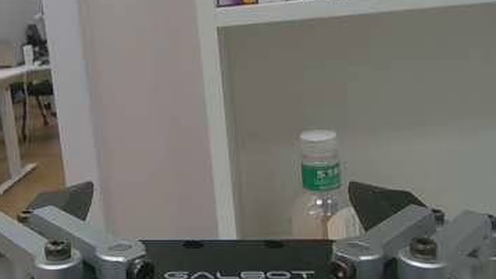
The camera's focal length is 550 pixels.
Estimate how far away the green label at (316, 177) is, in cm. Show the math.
Physical size ~ 3.9 cm
Edges: (302, 178), (339, 176)
Size in pixels = sqrt((339 - 302)**2 + (178 - 176)**2) = 37 px
Distance = focal length * physical size / size in pixels = 550 * 3.9 / 37 = 58.0 cm
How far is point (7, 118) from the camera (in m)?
3.58
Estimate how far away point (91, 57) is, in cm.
81.1
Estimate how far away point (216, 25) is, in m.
0.54
